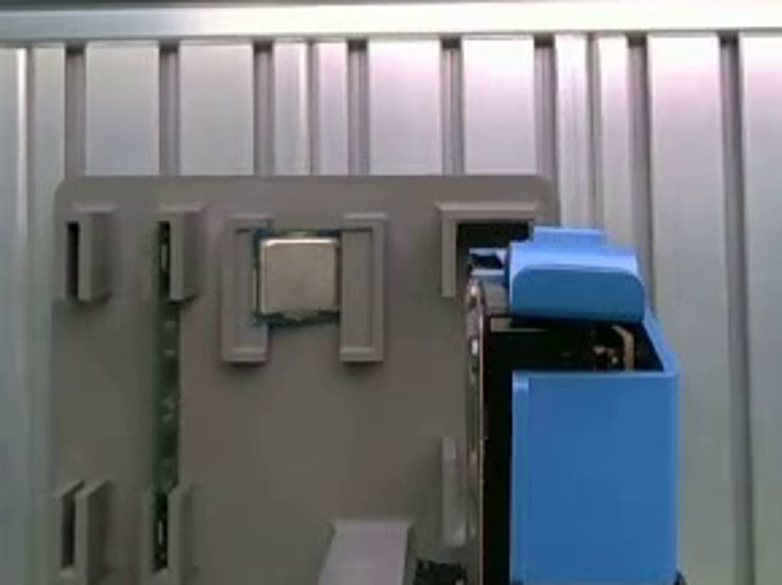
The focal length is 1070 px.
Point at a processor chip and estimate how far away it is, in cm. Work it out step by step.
Pixel: (306, 273)
Edge pixels: (297, 233), (297, 319)
Span in pixels = 319 - 233 = 86 px
Real span: about 3.4 cm
Distance = focal length * real span / span in pixels = 1070 * 3.4 / 86 = 42.3 cm
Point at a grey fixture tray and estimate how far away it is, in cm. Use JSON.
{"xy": [306, 432], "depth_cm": 43.2}
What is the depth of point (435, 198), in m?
0.440
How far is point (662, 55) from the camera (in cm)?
45.4
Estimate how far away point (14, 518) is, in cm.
43.3
